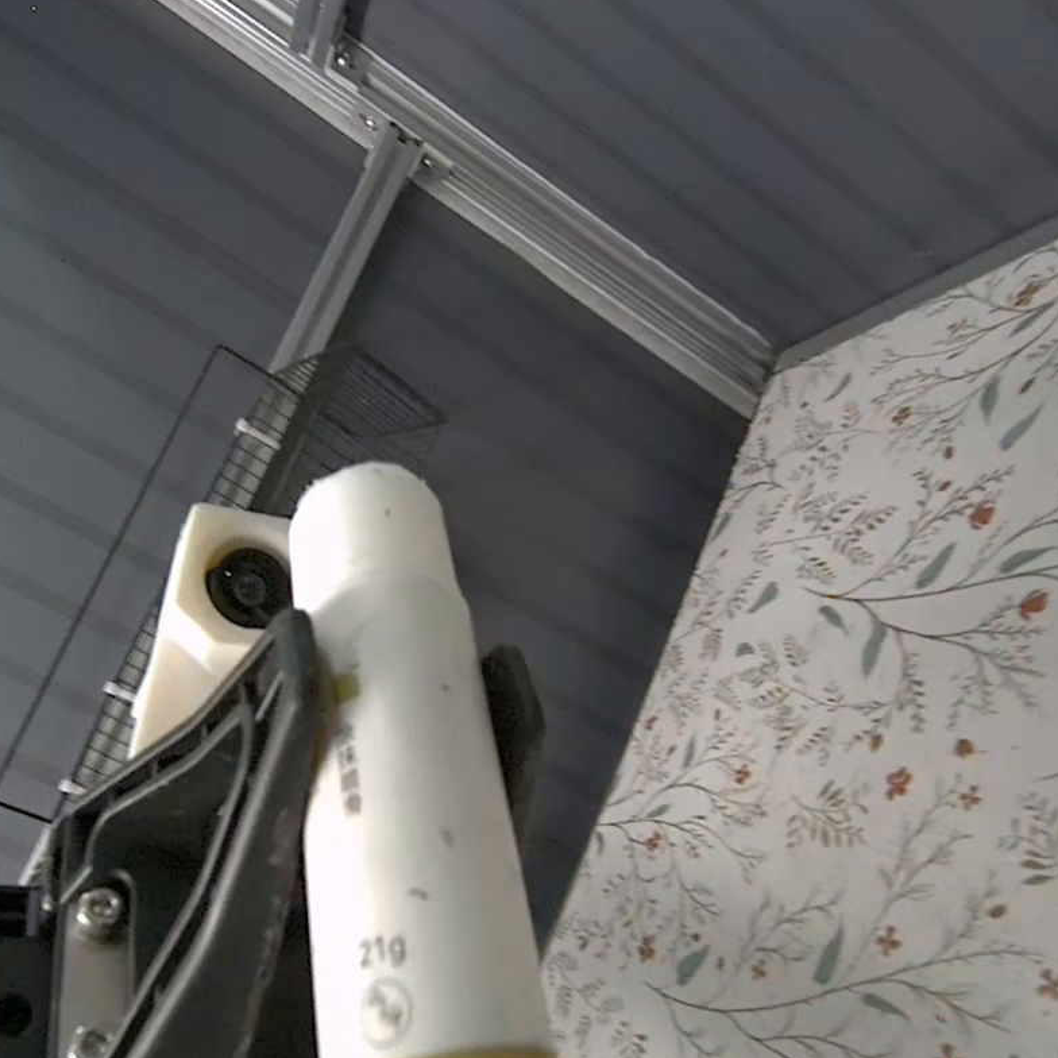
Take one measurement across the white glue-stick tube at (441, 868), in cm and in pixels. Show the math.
Real size ≈ 2.3 cm
Edge pixels: (306, 884), (519, 859)
Size in pixels = √((519 − 306)² + (884 − 859)²) = 214 px
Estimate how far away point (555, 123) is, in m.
0.713
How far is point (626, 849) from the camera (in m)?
0.685
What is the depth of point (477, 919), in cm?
9.3
